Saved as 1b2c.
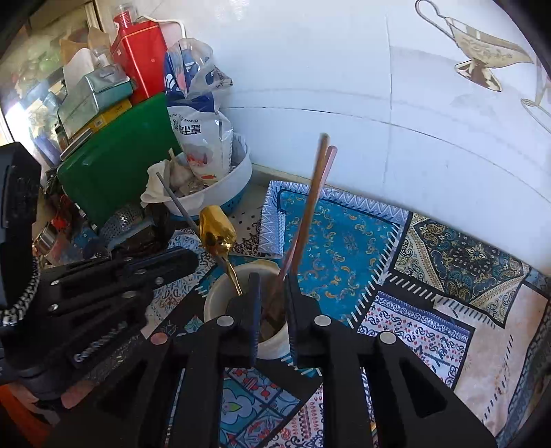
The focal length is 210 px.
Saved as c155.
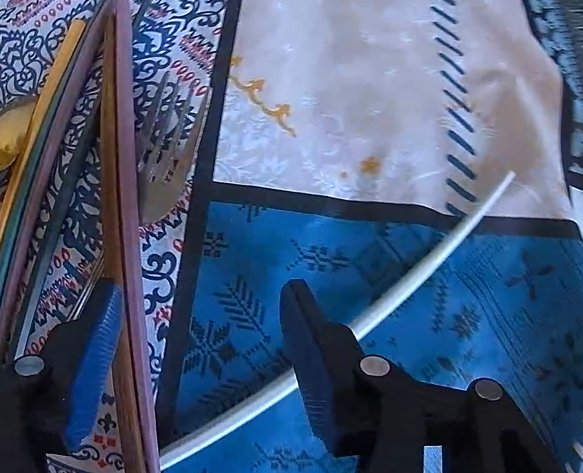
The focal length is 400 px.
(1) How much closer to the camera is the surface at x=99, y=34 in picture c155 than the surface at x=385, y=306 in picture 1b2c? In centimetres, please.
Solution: 7.7 cm.
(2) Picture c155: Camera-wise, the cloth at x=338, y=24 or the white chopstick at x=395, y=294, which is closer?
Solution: The white chopstick.
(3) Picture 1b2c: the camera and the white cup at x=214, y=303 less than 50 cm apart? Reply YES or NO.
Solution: YES.
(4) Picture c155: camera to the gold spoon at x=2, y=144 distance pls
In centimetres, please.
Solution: 13.5 cm.
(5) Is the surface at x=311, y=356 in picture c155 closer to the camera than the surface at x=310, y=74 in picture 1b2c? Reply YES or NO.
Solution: YES.
